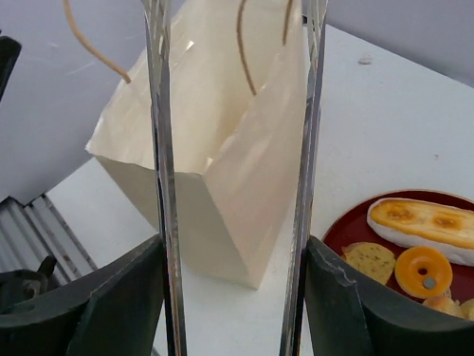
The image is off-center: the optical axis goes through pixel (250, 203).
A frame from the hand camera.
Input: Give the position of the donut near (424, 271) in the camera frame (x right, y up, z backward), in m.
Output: [0.232, -0.091, -0.493]
